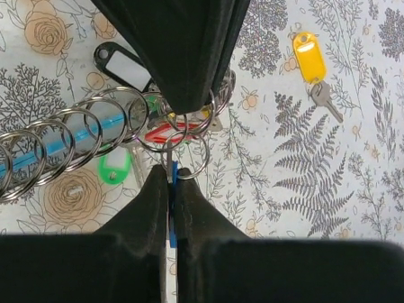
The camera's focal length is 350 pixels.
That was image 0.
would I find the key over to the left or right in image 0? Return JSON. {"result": "right"}
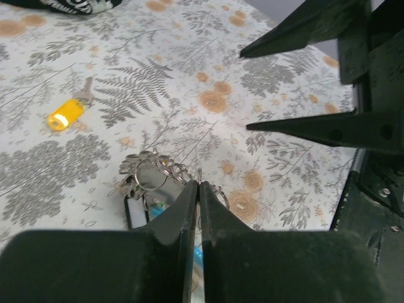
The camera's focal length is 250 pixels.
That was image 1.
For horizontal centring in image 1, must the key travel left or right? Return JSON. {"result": "right"}
